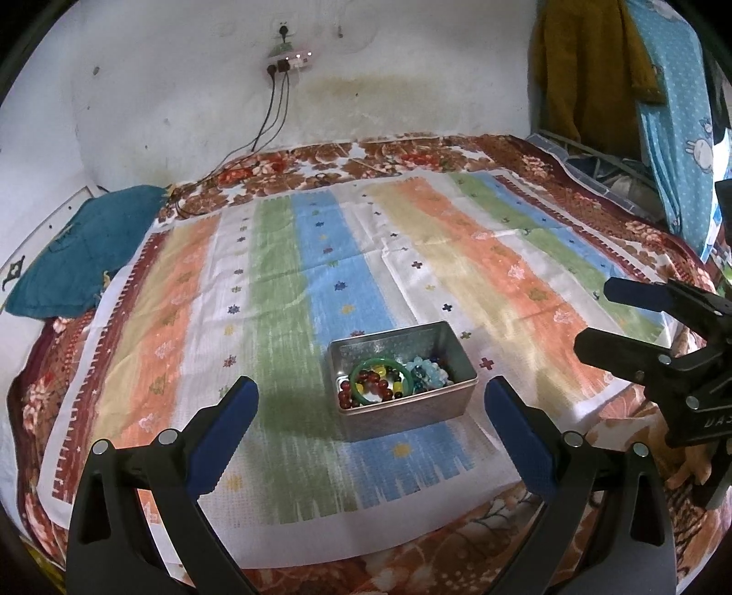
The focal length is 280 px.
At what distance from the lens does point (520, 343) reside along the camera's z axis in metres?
0.362

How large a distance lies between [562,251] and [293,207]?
693 mm

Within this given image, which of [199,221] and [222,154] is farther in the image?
[222,154]

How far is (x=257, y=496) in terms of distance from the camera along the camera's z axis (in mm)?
218

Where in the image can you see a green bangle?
(354,371)

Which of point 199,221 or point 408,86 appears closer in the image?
point 199,221

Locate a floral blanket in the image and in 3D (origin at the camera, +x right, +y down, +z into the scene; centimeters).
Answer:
[366,157], at (-1.5, -52.9, 93.4)

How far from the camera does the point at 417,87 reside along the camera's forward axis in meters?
0.892

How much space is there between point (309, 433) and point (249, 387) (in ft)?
0.691

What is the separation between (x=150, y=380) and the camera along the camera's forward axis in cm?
32.2

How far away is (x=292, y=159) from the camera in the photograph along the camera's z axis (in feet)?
3.079

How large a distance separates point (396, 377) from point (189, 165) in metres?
1.108

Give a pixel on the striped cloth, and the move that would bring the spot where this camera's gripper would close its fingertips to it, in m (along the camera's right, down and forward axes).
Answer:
(284, 283), offset (-0.154, -0.068, 0.356)

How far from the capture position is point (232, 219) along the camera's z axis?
68.5 cm

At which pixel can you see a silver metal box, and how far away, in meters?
(414, 402), 0.249 meters

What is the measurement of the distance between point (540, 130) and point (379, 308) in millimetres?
1369

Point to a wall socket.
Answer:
(288, 59)

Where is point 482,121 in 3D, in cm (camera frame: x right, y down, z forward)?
(52.3, -84.9, 104.3)

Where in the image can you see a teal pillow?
[87, 247]

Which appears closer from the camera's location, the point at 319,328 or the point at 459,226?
the point at 319,328

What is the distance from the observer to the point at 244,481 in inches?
9.02

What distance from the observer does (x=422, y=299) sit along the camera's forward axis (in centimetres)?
44.0

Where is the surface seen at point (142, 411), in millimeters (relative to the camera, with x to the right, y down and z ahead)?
(-324, 155, 278)
